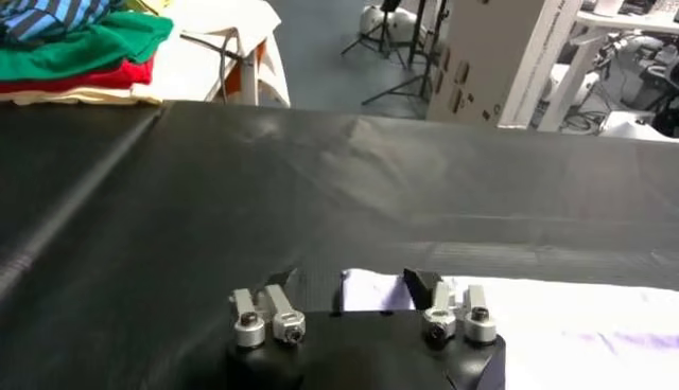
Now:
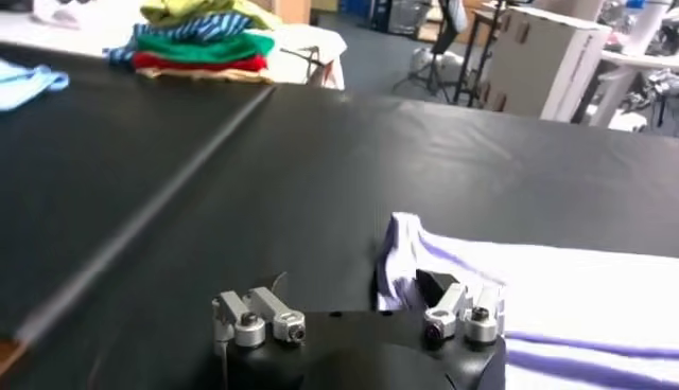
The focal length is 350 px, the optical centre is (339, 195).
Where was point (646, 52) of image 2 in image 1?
[619, 11]
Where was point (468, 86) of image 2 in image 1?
[424, 49]
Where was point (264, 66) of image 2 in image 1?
[140, 77]
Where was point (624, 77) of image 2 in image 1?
[594, 42]
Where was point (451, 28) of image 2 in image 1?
out of view
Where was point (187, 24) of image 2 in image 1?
out of view
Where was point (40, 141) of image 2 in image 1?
out of view
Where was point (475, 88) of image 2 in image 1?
[433, 53]
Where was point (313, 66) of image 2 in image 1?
[228, 60]
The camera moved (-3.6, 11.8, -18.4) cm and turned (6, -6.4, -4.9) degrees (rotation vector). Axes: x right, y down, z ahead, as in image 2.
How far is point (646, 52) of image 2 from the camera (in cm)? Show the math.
Match in image 1: (619, 11)
Lens distortion: small
Without the rotation = (619, 11) rotated by (-6, 6.4, 4.9) degrees = (688, 66)
Disparity in x = 688 - 646 = 42 px
Pixels from centre = 688 - 339 = 349 px
Depth = (focal length × move right - pixels from centre × move ahead) / disparity = (350 × (-3.6) - 349 × (-18.4)) / 42 = (-1260 - (-6421.6)) / 42 = 5161.6 / 42 = 122.9 cm
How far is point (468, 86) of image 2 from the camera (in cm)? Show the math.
Match in image 1: (424, 49)
Lens distortion: small
Without the rotation = (424, 49) rotated by (-6, 6.4, 4.9) degrees = (474, 95)
Disparity in y = 95 - 86 = 9 px, too small to triangulate
Depth by eye ≈ 310.5 cm
